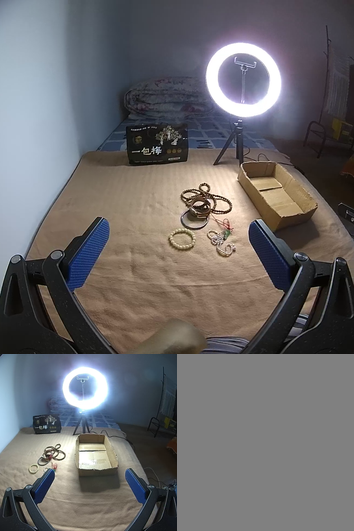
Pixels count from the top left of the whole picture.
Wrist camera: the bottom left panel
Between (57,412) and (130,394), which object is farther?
(130,394)

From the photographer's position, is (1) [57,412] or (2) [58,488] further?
(1) [57,412]

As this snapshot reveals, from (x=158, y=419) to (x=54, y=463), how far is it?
1947 mm

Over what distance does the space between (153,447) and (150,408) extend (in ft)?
3.56

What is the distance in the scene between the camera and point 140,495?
60 mm

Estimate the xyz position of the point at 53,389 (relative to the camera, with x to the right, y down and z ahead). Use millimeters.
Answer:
(-632, -945, 1180)

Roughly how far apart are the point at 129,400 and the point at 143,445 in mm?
1026

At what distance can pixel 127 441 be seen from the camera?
585 millimetres

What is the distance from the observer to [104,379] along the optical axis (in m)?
0.36

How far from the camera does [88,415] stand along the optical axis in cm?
109.8

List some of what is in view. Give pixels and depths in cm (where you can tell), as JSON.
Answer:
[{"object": "jewelry", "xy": [50, 454], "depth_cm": 39.4}, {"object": "box", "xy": [95, 454], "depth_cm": 44.0}, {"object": "clothes rack", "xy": [173, 408]}]

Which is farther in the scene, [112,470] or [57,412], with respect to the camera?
[57,412]

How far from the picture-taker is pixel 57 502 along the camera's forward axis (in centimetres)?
22.6

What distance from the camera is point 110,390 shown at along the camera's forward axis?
4.671 ft

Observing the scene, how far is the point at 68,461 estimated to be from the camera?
1.314ft

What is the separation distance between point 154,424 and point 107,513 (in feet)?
6.32

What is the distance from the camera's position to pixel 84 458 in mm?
413

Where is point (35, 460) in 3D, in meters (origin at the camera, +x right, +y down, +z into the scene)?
(-0.289, 0.096, 0.380)
